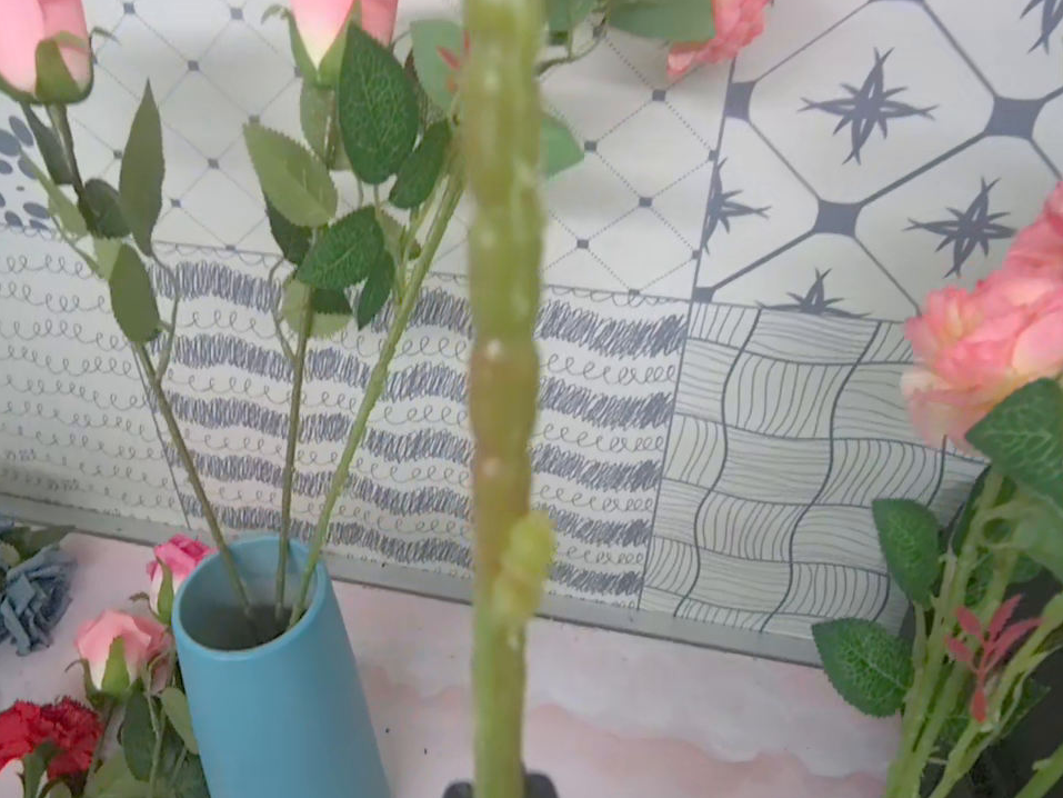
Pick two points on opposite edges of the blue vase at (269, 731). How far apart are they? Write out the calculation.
True size ≈ 8.2 cm
Edge pixels: (200, 750), (366, 705)
Size in the image = sqrt((366 - 200)^2 + (750 - 705)^2) = 172 px
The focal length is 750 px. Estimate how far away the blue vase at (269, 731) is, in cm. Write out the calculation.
Depth = focal length * true size / size in the image = 750 * 8.2 / 172 = 35.8 cm
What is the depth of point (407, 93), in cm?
27.2
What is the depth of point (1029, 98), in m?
0.366
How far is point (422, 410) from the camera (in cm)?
55.4
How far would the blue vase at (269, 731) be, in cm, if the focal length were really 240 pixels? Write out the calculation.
Depth = focal length * true size / size in the image = 240 * 8.2 / 172 = 11.4 cm
